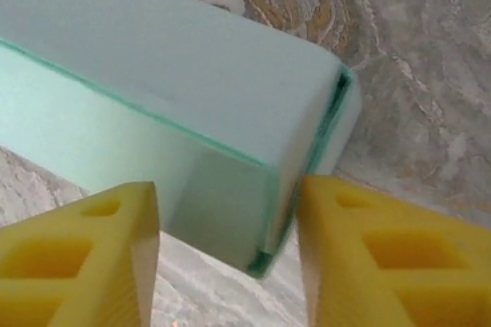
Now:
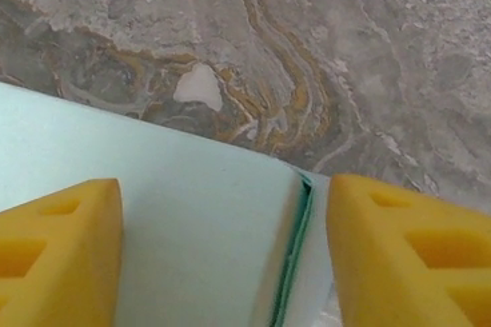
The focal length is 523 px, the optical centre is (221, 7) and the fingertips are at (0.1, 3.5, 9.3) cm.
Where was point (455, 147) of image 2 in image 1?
[466, 79]
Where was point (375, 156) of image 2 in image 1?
[388, 78]
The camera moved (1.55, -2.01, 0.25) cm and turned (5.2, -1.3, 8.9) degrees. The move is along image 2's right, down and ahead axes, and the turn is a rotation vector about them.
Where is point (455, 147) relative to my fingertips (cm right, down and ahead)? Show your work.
Match in image 1: (466, 79)
Lens distortion: small
With the camera's turn undone = (466, 79) rotated by (-5.2, 1.3, -8.9) degrees = (496, 88)
Parallax in y = 88 - 147 = -59 px
Pixels from centre = 88 - 7 = 81 px
Depth = (focal length * move down - pixels from centre * move ahead) / parallax = (523 * (-2.01) - 81 * 0.25) / (-59) = (-1051.23 - 20.25) / (-59) = -1071.48 / (-59) = 18.2 cm
Right of the camera = (x - centre x) * depth / focal length = (455 - 221) * 18.2 / 523 = 8.1 cm
Down from the camera = (y - centre y) * depth / focal length = (147 - 7) * 18.2 / 523 = 4.9 cm
From the fingertips = (right, down, depth) - fingertips = (8.1, 4.9, 18.2) - (0.1, 3.5, 9.3) = (8.0, 1.4, 8.9) cm
Is that point where the fingertips would close? no
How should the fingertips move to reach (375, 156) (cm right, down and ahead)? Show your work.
Match in image 1: (388, 78)
Lens distortion: small
With the camera's turn undone = (388, 78) rotated by (-5.2, 1.3, -8.9) degrees = (417, 99)
Parallax in y = 99 - 156 = -57 px
Pixels from centre = 99 - 7 = 92 px
Depth = (focal length * move down - pixels from centre * move ahead) / parallax = (523 * (-2.01) - 92 * 0.25) / (-57) = (-1051.23 - 23) / (-57) = -1074.23 / (-57) = 18.8 cm
Right of the camera = (x - centre x) * depth / focal length = (375 - 221) * 18.8 / 523 = 5.5 cm
Down from the camera = (y - centre y) * depth / focal length = (156 - 7) * 18.8 / 523 = 5.4 cm
From the fingertips = (right, down, depth) - fingertips = (5.5, 5.4, 18.8) - (0.1, 3.5, 9.3) = (5.4, 1.9, 9.5) cm
Is that point where the fingertips would close? no
